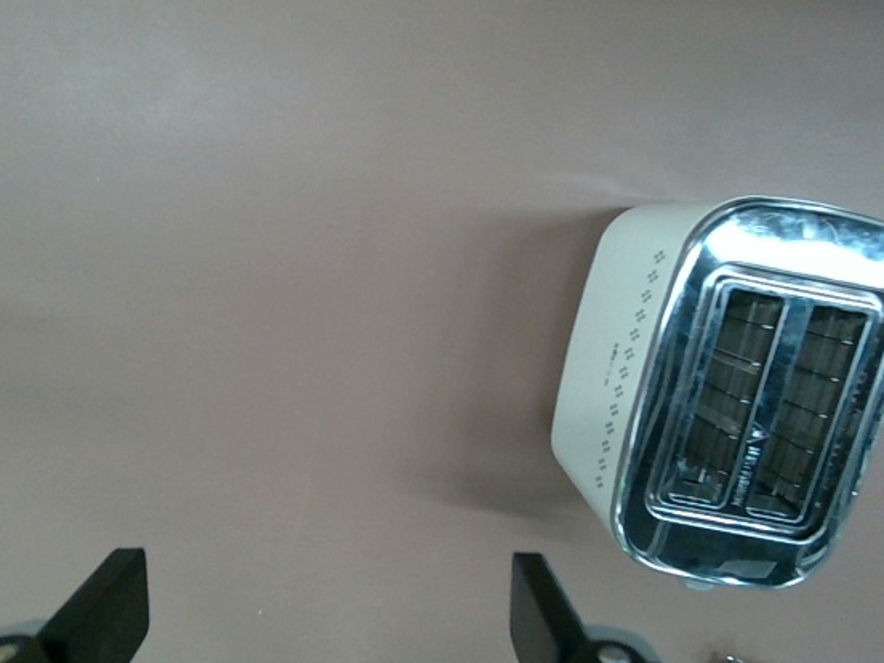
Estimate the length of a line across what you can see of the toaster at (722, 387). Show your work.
True size ≈ 24.1 cm
Endpoints: (682, 575), (763, 198)
Size in the image = √((763 - 682)² + (575 - 198)²) = 386 px
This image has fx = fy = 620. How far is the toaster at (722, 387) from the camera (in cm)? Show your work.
Distance = focal length × true size / size in the image = 620 × 24.1 / 386 = 38.7 cm
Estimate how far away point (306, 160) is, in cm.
52.9
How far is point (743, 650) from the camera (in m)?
0.604
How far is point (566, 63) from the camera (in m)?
0.512
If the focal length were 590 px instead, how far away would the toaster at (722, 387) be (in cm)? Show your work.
Distance = focal length × true size / size in the image = 590 × 24.1 / 386 = 36.8 cm
